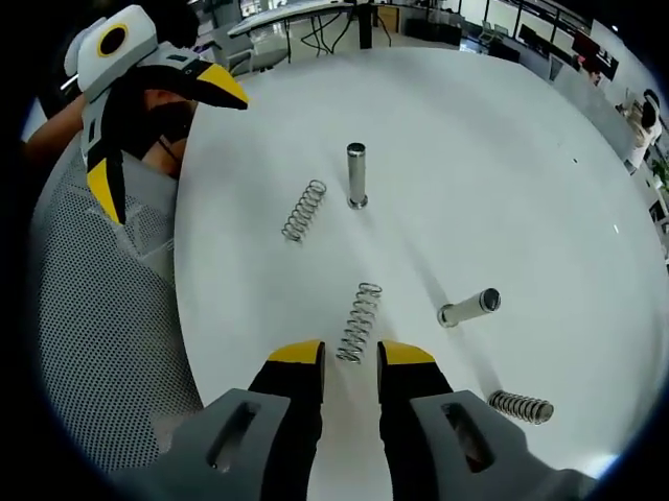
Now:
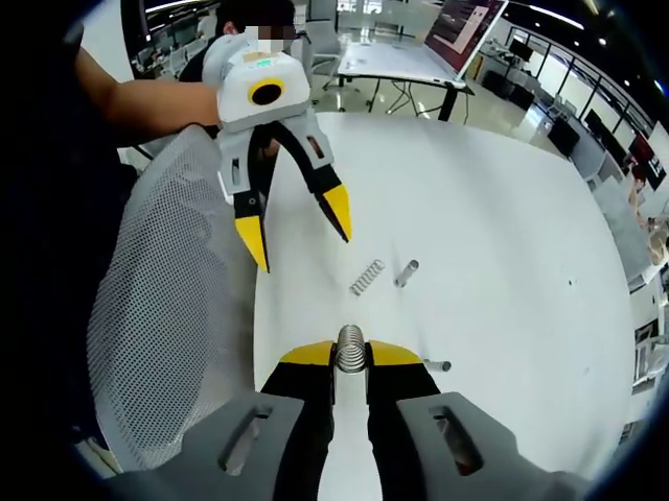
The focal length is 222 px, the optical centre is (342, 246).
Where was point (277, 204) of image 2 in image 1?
[190, 178]
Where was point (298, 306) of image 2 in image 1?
[224, 285]
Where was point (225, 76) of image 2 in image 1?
moved
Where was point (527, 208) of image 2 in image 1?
[492, 97]
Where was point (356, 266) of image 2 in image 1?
[290, 202]
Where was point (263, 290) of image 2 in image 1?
[184, 280]
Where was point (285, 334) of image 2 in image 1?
[217, 331]
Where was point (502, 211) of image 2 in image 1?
[465, 101]
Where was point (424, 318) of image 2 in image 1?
[418, 240]
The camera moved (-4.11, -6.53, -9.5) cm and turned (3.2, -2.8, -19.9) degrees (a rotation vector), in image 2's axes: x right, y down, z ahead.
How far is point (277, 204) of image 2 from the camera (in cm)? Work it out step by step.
In image 1: (190, 178)
Lens distortion: too large to triangulate
Depth ≈ 33.2 cm
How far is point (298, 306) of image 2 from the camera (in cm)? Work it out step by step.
In image 1: (224, 285)
Lens distortion: too large to triangulate
Depth ≈ 25.8 cm
